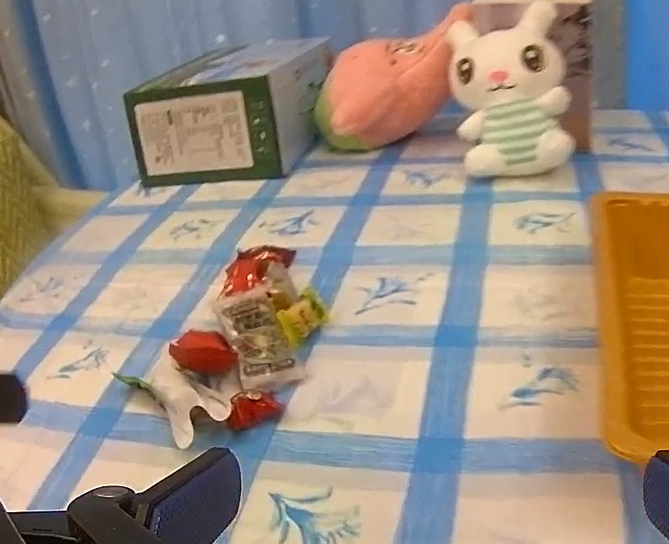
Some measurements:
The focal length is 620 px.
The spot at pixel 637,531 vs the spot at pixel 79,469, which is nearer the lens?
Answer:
spot at pixel 637,531
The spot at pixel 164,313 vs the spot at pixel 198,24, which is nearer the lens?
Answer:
spot at pixel 164,313
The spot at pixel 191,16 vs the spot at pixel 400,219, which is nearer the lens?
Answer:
spot at pixel 400,219
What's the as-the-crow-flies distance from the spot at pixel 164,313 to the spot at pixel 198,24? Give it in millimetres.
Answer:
809
